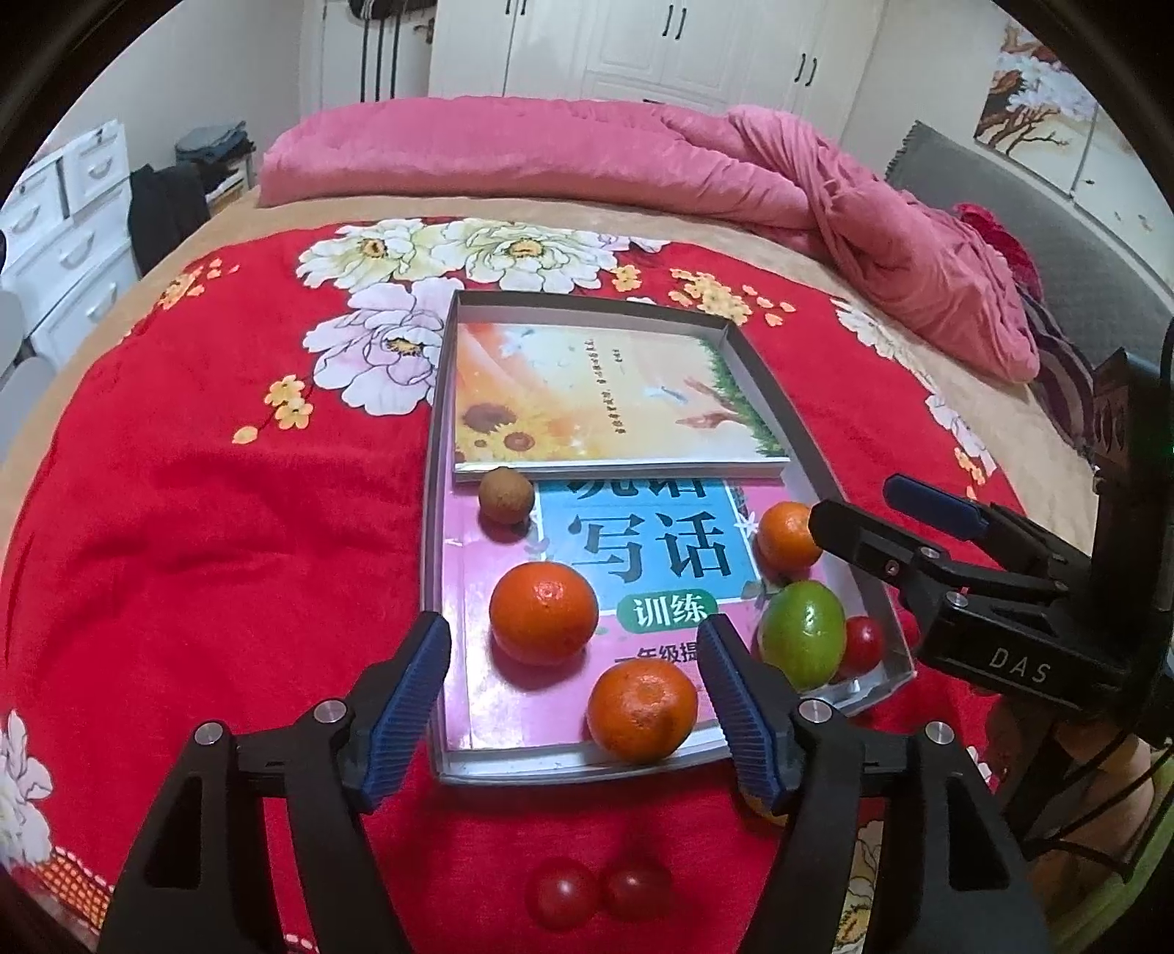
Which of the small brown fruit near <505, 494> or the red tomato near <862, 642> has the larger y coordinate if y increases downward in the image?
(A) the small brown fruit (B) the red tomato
(B) the red tomato
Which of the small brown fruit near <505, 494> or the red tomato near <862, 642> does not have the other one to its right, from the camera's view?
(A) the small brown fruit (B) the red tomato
(B) the red tomato
